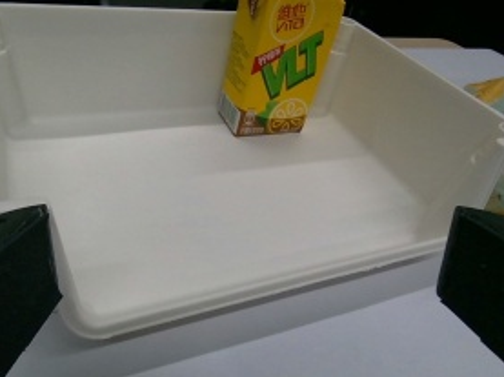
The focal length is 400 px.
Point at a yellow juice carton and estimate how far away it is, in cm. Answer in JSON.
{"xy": [284, 31], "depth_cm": 27.2}
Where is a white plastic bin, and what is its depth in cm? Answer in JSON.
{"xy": [210, 219], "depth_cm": 25.2}
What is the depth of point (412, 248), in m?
0.223
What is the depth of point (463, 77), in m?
0.522
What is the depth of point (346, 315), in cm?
21.7
